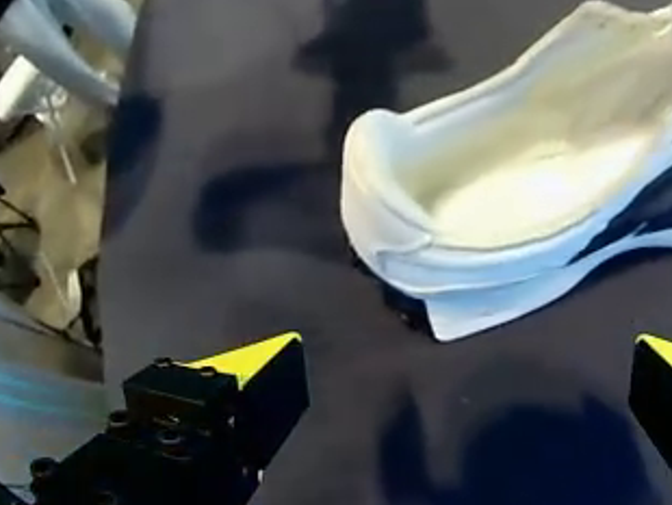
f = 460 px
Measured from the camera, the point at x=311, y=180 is 30 cm away.
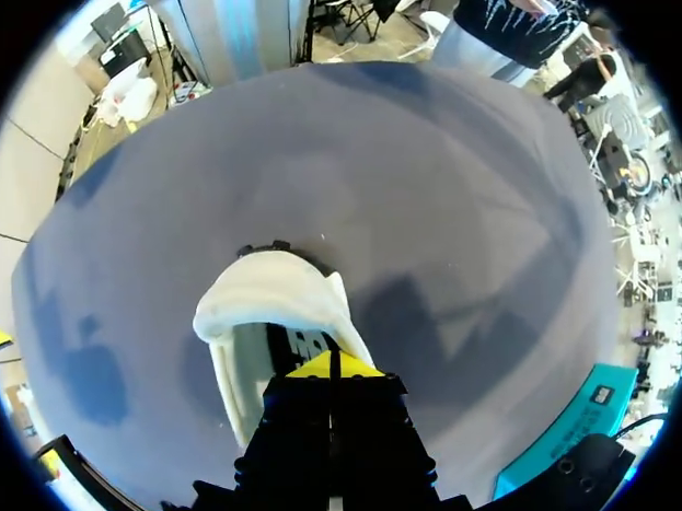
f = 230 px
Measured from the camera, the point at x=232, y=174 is 19 cm away.
